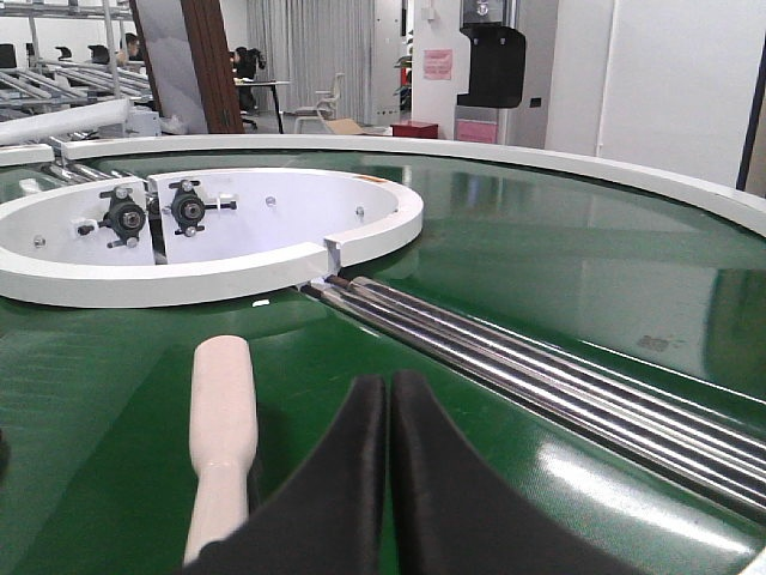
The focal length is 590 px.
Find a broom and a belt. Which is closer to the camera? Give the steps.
Broom: pixel (222, 419), depth ~ 33.8 cm
Belt: pixel (575, 264), depth ~ 77.4 cm
Comparison: 33.8 < 77.4
Answer: broom
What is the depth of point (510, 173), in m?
1.37
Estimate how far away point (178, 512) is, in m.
0.35
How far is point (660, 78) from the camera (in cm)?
338.7
